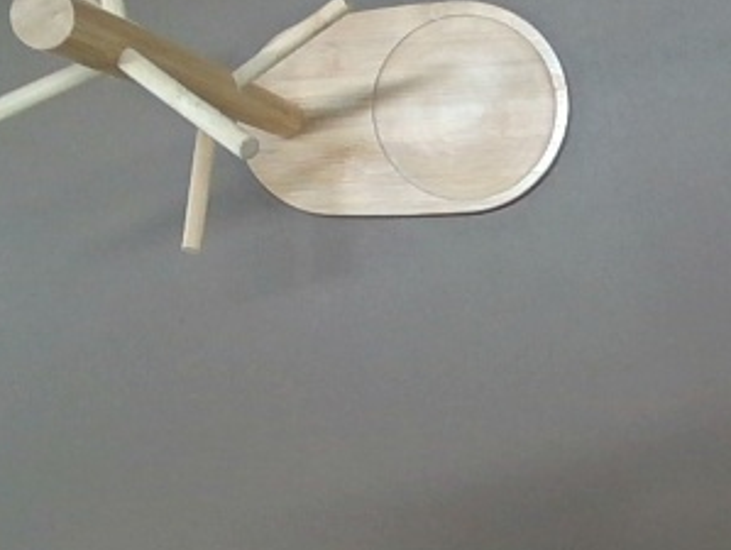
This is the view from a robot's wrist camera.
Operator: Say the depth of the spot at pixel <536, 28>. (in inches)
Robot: Roughly 24.0 in from the viewpoint.
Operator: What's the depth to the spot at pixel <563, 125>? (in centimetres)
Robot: Estimated at 59.9 cm.
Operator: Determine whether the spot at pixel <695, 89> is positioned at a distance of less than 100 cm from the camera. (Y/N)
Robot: Y.
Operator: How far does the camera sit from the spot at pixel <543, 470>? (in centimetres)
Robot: 61.7 cm, roughly.
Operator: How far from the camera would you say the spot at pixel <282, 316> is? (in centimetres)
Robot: I'd say 65.5 cm.
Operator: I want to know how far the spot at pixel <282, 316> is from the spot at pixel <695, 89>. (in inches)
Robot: 12.3 in or so.
